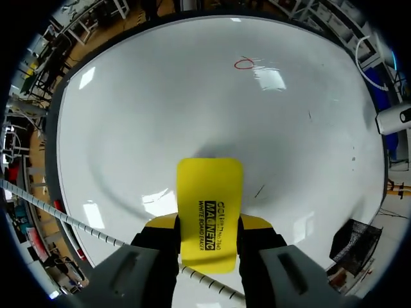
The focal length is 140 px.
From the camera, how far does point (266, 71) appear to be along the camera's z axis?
14.6cm

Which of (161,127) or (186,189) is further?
(161,127)

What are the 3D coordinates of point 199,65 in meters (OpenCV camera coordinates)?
(-0.012, -0.118, 0.146)

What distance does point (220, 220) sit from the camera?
89 millimetres

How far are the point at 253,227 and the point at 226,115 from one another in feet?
0.373

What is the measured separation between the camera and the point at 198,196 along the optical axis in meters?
0.091

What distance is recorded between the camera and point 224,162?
0.096 metres

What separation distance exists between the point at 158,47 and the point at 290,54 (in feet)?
0.718

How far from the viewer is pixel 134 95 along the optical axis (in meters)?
0.144

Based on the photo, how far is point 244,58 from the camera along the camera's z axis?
5.77 inches

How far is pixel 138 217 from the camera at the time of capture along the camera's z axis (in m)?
0.138

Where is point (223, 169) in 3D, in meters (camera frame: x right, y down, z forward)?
(0.010, 0.009, 0.095)

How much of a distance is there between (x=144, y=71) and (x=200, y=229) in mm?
200

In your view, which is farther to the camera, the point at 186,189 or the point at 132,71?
the point at 132,71

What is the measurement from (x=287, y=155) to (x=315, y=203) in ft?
0.290

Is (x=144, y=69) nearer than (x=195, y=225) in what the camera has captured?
No

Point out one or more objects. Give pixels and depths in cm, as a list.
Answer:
- lettered eraser (210, 186): 9.2 cm

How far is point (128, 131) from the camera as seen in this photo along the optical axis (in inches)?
5.59
